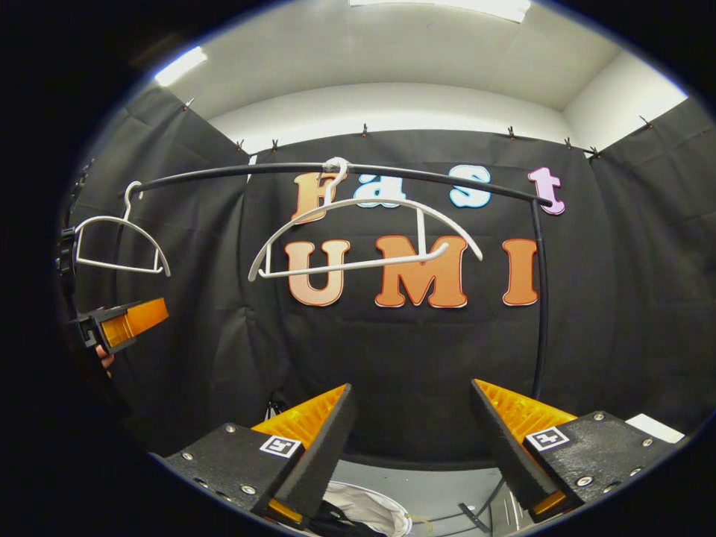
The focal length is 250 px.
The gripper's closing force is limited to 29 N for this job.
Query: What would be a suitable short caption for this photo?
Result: Gripper facing a clothes rack
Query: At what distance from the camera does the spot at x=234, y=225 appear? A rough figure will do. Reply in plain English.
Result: 1166 mm.
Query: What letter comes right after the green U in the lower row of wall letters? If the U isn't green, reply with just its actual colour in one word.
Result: Orange
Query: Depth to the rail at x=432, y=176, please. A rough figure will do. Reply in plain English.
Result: 377 mm.
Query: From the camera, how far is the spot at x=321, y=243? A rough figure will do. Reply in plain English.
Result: Maybe 1132 mm.
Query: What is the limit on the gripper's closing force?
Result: 29 N
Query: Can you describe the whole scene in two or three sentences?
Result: A gripper with black and orange fingers faces a black rack with white hangers on it. Behind the rack, black cloth covers the walls and carries large colourful cut-out letters. Bright lights shine from a white ceiling, and another orange-tipped gripper is visible at the left.
